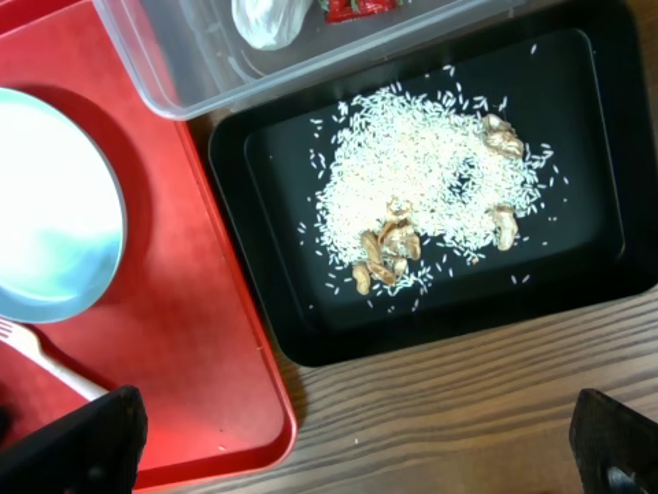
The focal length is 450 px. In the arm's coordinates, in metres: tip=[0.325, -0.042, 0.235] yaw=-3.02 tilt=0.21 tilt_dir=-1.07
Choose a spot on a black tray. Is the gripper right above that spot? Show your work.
Black tray: at (570, 81)
Going straight down, the gripper lands at: (385, 219)
Offset right in the image ≈ 0.122 m
Offset up in the image ≈ 0.096 m
Image right, in the arm's axes = (cos(yaw), sin(yaw)) = (cos(-3.02), sin(-3.02)) = (-0.993, -0.121)
Image up, in the arm's axes = (-sin(yaw), cos(yaw)) = (0.121, -0.993)
Move = offset right × image right + offset up × image up = 0.122 × (-0.993, -0.121) + 0.096 × (0.121, -0.993) = (-0.110, -0.110) m
New position = tip + move = (0.325, -0.042) + (-0.110, -0.110) = (0.215, -0.152) m
Length of the move = √((-0.110)² + (-0.110)²) = 0.156 m
Lined up (within 0.02 m)? 0.156 ≥ 0.02, so no
